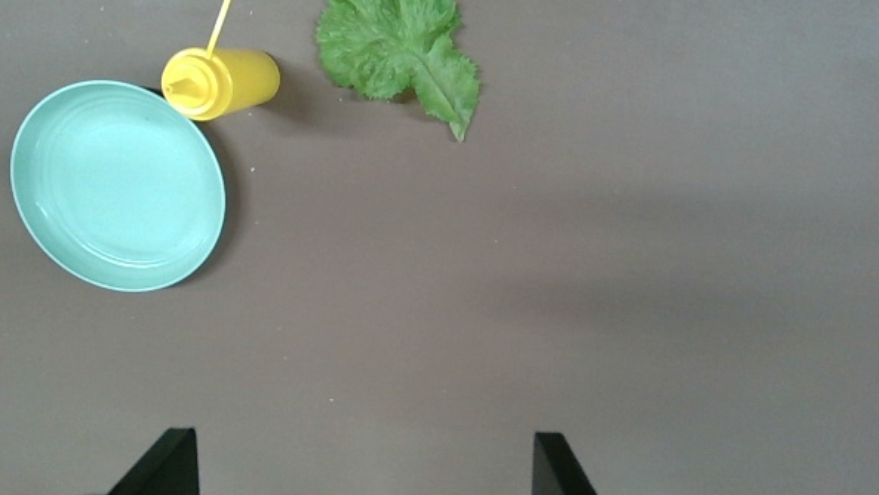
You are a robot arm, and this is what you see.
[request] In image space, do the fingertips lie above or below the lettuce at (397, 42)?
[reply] In the picture, the fingertips are below the lettuce at (397, 42).
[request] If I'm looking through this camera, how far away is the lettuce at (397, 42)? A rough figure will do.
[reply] It's about 497 mm away.
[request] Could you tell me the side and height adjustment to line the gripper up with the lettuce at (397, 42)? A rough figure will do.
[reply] Go 5 mm to the right and 188 mm up.
